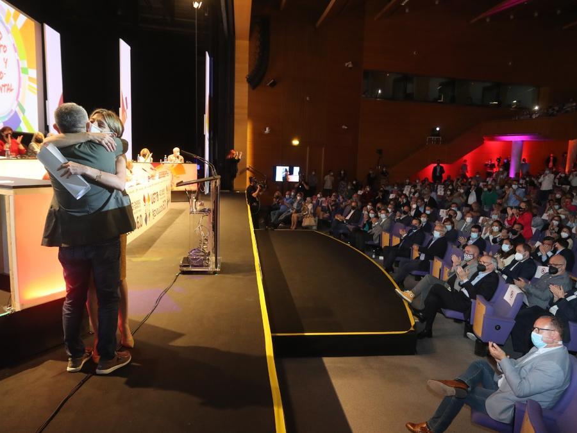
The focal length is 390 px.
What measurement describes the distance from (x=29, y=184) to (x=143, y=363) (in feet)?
3.98

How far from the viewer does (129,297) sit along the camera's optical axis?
3.31 metres

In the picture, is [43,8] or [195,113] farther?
[195,113]

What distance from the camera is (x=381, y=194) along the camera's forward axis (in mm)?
12690

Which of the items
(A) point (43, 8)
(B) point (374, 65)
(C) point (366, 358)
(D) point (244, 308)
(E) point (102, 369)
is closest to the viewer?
(E) point (102, 369)

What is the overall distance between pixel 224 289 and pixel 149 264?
1117mm

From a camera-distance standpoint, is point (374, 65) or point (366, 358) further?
point (374, 65)

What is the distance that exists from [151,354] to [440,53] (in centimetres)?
1872

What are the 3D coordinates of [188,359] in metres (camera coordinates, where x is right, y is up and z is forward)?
(-0.61, -0.87, 2.37)

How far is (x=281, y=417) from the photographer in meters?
1.89

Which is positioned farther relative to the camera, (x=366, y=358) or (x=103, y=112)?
(x=366, y=358)

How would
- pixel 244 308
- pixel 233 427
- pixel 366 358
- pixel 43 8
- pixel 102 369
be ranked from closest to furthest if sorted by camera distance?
pixel 233 427 < pixel 102 369 < pixel 244 308 < pixel 366 358 < pixel 43 8

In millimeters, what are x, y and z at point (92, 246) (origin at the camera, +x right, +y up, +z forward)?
(-964, -148, 1912)

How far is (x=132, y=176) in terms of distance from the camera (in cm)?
467

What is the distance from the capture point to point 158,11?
12.0 meters

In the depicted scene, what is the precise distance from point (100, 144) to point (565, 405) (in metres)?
2.97

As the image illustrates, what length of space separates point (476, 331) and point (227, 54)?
11.7 metres

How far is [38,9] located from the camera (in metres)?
6.72

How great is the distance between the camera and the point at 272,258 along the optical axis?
653cm

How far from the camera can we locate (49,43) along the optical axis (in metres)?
7.15

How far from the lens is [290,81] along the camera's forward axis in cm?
1619

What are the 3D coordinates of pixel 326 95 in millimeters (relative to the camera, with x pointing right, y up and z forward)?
(1604, 5095, 16610)

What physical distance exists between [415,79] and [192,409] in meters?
18.3
